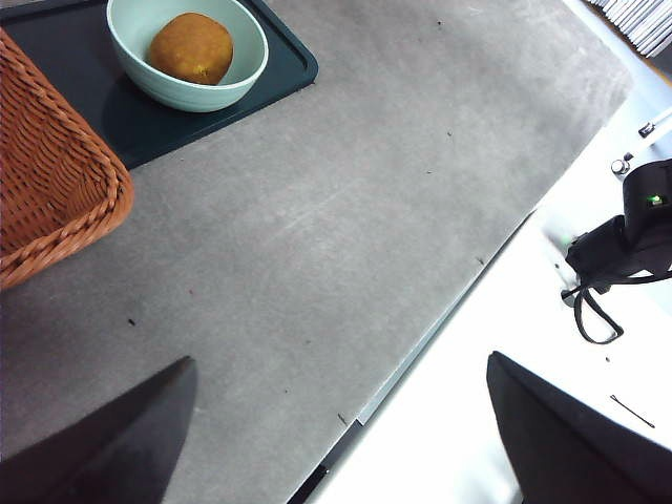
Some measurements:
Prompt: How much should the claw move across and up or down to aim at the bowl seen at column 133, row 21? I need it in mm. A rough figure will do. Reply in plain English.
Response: Getting the TCP in line with the bowl takes 169 millimetres left and 110 millimetres up.

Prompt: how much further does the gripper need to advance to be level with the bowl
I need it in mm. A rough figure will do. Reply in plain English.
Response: The forward distance from the fingertips along the gripper's pointing direction to the bowl is 320 millimetres.

